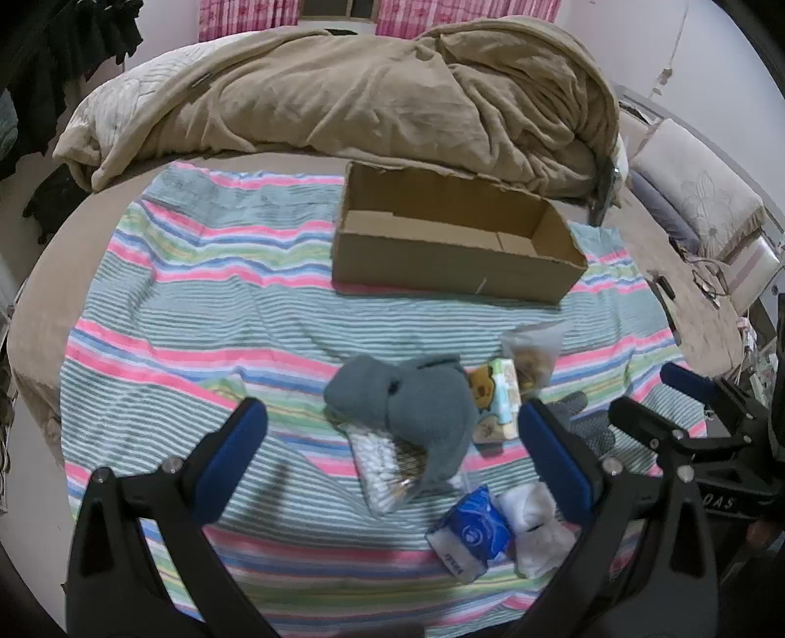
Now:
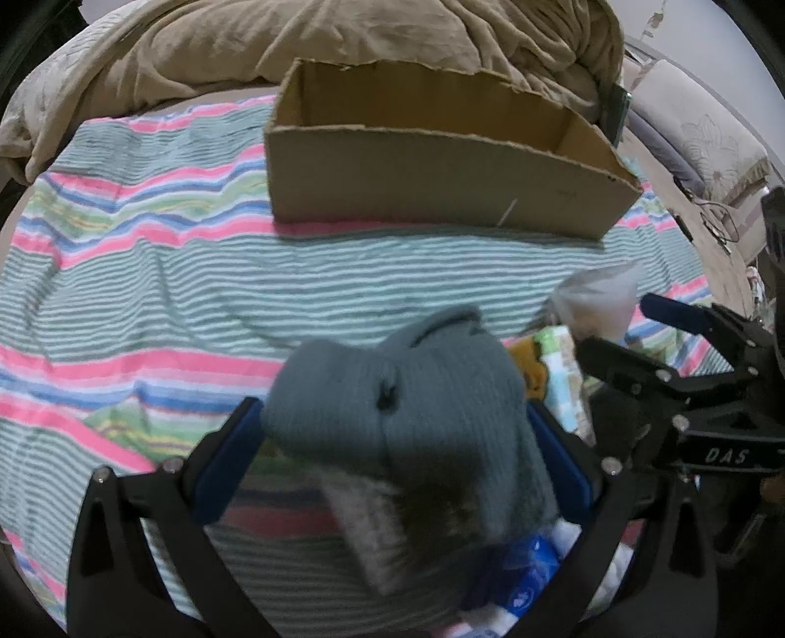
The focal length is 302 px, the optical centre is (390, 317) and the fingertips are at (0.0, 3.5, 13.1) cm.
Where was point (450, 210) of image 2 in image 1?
[443, 284]
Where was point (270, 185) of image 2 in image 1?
[333, 260]
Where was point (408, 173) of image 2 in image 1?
[417, 262]
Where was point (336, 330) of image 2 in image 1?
[368, 349]
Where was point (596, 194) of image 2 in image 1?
[544, 273]
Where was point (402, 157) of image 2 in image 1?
[414, 254]
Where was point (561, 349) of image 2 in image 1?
[505, 372]
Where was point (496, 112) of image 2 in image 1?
[488, 204]
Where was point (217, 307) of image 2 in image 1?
[296, 329]
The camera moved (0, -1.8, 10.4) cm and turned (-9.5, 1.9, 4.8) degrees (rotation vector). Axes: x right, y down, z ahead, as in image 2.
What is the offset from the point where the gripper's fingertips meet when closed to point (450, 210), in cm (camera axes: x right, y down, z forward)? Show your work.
Same point in image 1: (443, 284)
Lens distortion: too large to triangulate
Estimated depth ≈ 16.9 cm
Right of the camera ≈ 3.6 cm
Down from the camera ≈ -6.4 cm
From the fingertips = (right, down, depth) - fingertips = (3.6, -6.4, 16.9) - (0.0, 3.5, 13.1) = (3.6, -9.9, 3.8) cm
Between the fingers? no
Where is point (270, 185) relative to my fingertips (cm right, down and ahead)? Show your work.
Same point in image 1: (333, 260)
Lens distortion: too large to triangulate
Estimated depth ≈ 13.6 cm
Right of the camera ≈ -6.2 cm
Down from the camera ≈ -6.8 cm
From the fingertips = (right, down, depth) - fingertips = (-6.2, -6.8, 13.6) - (0.0, 3.5, 13.1) = (-6.2, -10.3, 0.5) cm
Between the fingers? no
